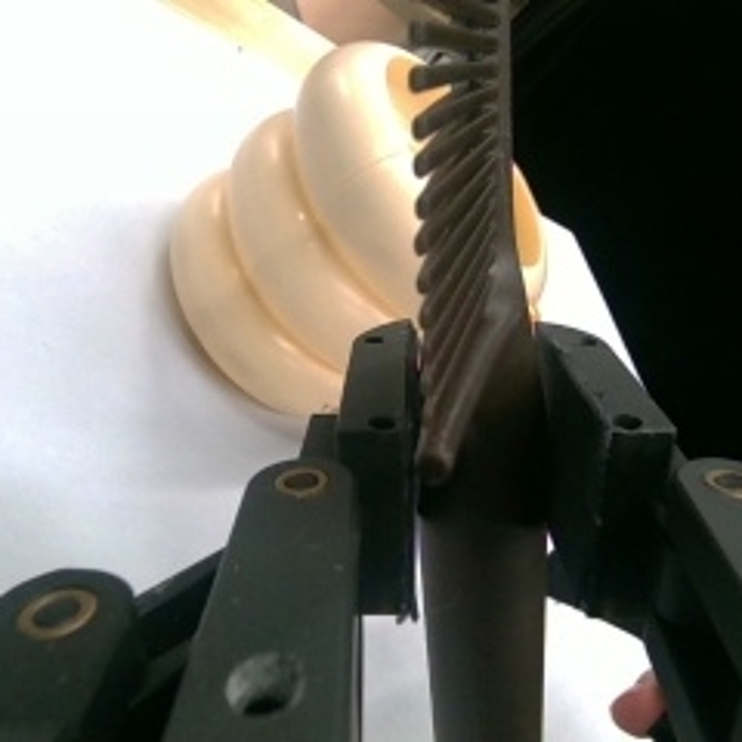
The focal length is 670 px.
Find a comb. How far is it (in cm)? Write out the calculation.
Pixel: (474, 329)
Endpoints: (416, 243), (515, 240)
Apparent size = sqrt((515 - 416)^2 + (243 - 240)^2) = 99 px
True size: about 1.3 cm
Distance = focal length * true size / apparent size = 670 * 1.3 / 99 = 8.8 cm
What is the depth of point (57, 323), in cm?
19.2
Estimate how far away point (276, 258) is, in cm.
19.5
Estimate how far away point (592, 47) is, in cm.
136.9
